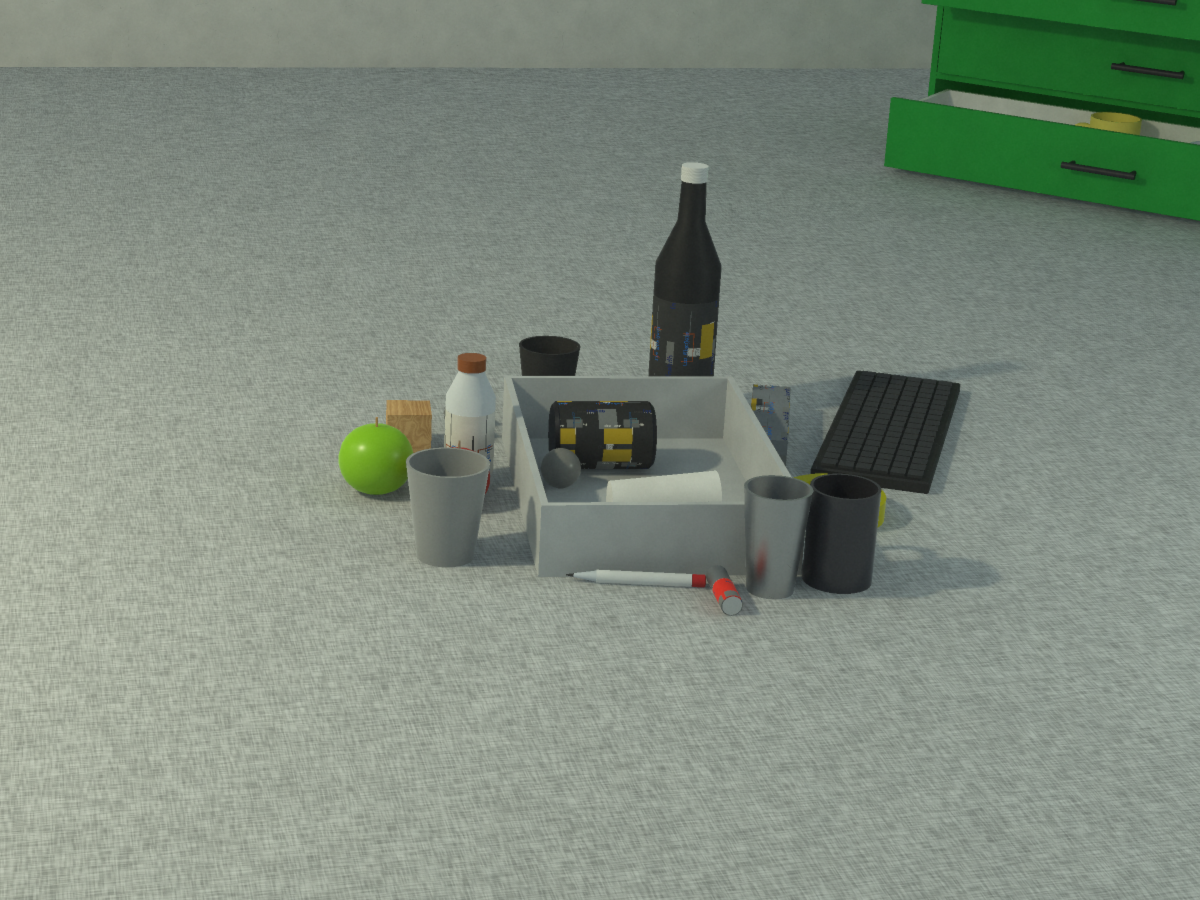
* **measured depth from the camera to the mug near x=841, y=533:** 204 cm
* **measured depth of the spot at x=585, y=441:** 229 cm
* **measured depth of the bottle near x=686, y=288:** 242 cm
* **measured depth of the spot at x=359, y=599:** 200 cm
